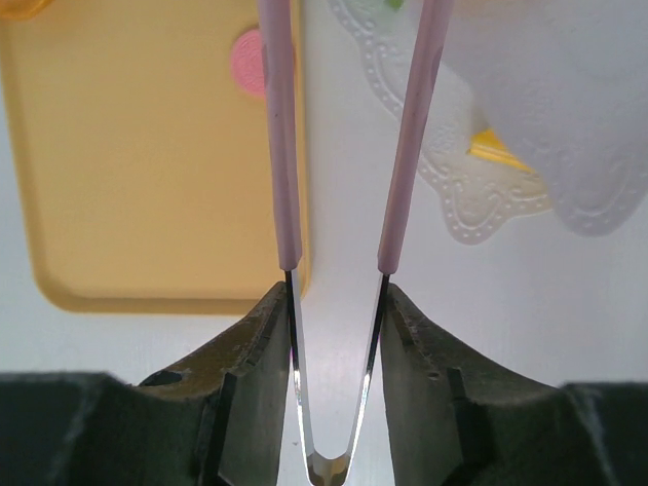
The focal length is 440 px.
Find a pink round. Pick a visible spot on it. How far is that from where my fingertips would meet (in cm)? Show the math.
Where the fingertips would meet: at (336, 290), depth ≈ 14.9 cm
Pink round: at (249, 74), depth ≈ 30.3 cm
Forward = object depth - fingertip depth = 30.3 - 14.9 = 15.4 cm
Right of the fingertips ≈ -6.2 cm
Down from the fingertips ≈ -13.0 cm
Straight-line distance = √(forward² + right² + down²) = √(15.4² + (-6.2)² + (-13.0)²) = 21.1 cm
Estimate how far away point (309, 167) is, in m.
0.312
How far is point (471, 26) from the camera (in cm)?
16.7
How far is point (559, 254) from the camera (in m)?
0.305
